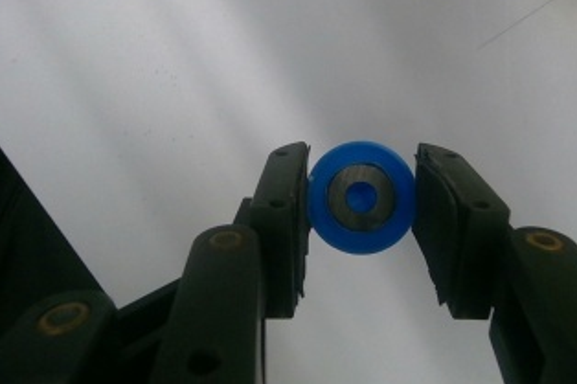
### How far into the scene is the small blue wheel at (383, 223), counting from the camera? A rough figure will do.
about 3 inches

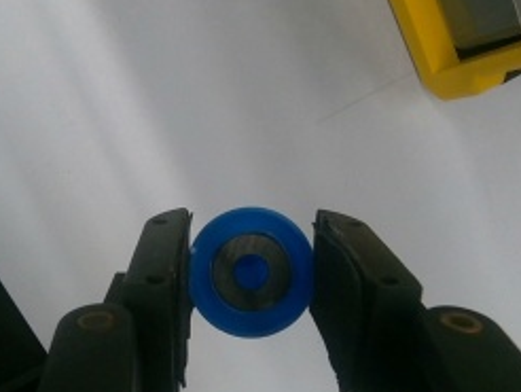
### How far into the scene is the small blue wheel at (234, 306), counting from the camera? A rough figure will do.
about 3 inches

